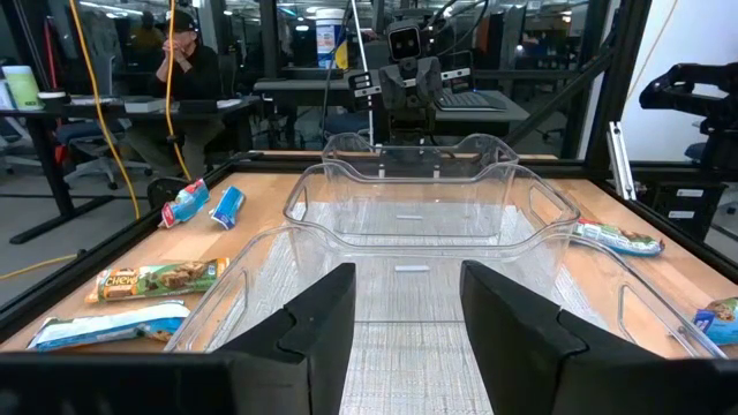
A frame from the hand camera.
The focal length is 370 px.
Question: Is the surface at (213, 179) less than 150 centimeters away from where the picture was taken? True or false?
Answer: true

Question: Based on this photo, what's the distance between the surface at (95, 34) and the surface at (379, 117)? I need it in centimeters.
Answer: 383.0 centimeters

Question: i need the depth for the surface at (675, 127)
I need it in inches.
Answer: 107.6 inches

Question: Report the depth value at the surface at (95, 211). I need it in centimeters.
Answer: 292.7 centimeters

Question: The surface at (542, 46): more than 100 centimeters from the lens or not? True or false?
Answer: true

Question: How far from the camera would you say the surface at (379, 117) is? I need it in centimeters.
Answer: 59.1 centimeters

